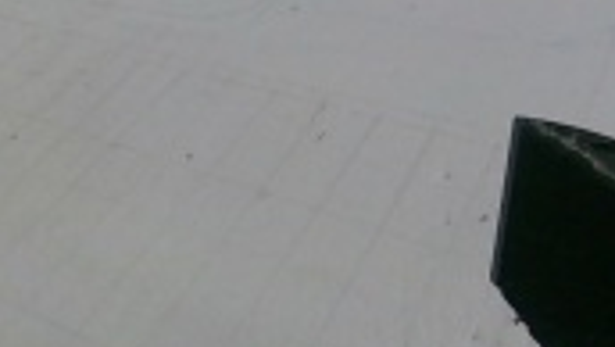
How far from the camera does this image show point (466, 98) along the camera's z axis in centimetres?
28.0

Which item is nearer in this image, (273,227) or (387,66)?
(273,227)

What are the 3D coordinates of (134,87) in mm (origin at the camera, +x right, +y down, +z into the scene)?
(-67, -33, 294)

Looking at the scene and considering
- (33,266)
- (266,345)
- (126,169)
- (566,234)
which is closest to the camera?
(566,234)

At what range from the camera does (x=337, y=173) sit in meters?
0.255

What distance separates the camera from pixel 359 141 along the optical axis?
26.5cm

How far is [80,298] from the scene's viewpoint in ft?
0.717

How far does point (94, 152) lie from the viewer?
265 mm

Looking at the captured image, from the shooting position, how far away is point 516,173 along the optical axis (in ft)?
0.350

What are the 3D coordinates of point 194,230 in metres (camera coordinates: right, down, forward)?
(-0.035, 0.018, 0.238)

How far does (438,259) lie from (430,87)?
79mm

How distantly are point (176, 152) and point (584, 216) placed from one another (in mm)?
187

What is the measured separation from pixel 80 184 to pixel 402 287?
0.110 metres

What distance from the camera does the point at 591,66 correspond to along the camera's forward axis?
11.45 inches

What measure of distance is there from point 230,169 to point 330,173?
0.106ft

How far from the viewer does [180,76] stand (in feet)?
0.976

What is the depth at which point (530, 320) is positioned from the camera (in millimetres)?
106

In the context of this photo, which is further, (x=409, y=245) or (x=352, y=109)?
(x=352, y=109)

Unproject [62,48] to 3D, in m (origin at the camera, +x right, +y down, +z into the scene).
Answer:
(-0.104, -0.053, 0.318)

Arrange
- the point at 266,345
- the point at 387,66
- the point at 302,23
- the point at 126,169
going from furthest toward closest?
1. the point at 302,23
2. the point at 387,66
3. the point at 126,169
4. the point at 266,345

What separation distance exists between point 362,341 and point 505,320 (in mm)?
36

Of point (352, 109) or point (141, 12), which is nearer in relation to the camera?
point (352, 109)
